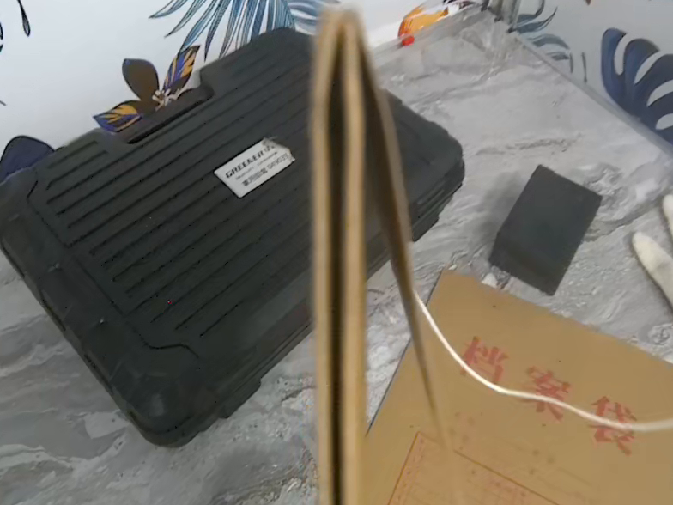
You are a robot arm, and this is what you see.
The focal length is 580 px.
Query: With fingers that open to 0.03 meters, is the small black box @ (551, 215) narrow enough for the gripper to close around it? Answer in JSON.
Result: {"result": false}
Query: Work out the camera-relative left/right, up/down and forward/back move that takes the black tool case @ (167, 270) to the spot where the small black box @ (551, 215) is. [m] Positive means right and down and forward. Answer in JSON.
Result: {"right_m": 0.336, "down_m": -0.043, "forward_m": 0.101}
